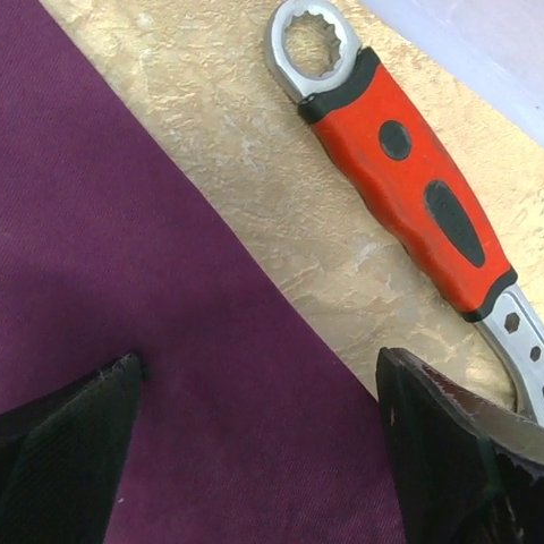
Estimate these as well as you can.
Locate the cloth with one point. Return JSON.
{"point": [31, 227]}
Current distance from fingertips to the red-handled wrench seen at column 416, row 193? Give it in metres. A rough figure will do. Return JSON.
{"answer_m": 0.08}
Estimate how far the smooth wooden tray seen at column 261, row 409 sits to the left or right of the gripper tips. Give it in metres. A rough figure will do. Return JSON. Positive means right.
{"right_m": null}
